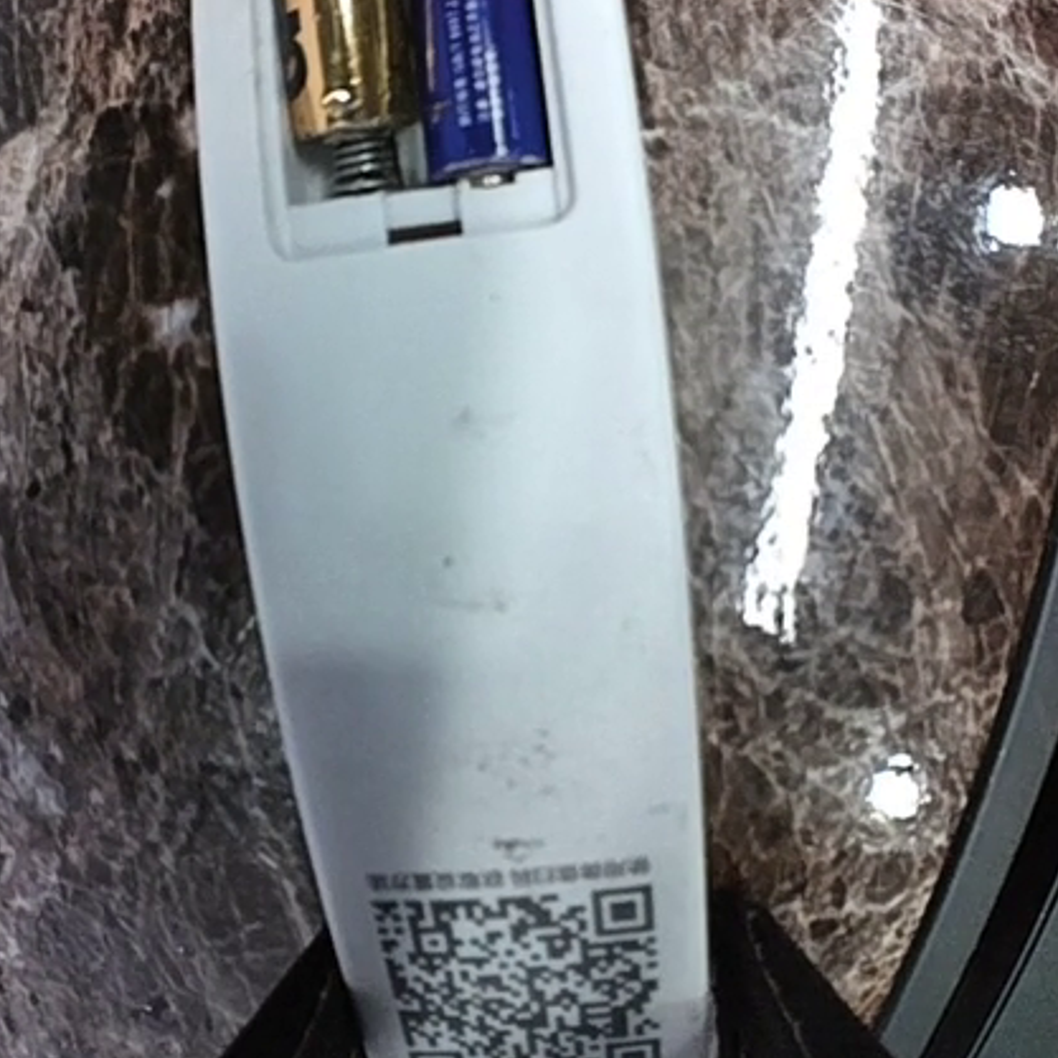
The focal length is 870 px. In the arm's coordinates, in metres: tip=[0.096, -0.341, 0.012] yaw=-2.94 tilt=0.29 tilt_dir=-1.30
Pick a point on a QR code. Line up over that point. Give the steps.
QR code: pixel (518, 990)
Where the gripper would land: (549, 949)
Gap right in the picture ≈ -0.002 m
Gap up in the picture ≈ 0.011 m (measured parallel to the ground, though from here the point appears below the landing spot)
Picture right, in the arm's axes = (cos(yaw), sin(yaw)) = (cos(-2.94), sin(-2.94)) = (-0.980, -0.200)
Picture up, in the arm's axes = (-sin(yaw), cos(yaw)) = (0.200, -0.980)
Move = gap right · picture right + gap up · picture up = -0.002 · (-0.980, -0.200) + 0.011 · (0.200, -0.980) = (0.004, -0.010) m
Goal = tip + move = (0.096, -0.341) + (0.004, -0.010) = (0.100, -0.351) m
Length of the move = √(0.004² + (-0.010)²) = 0.011 m
Lined up before the move (within 0.02 m)? 0.011 < 0.02, so yes
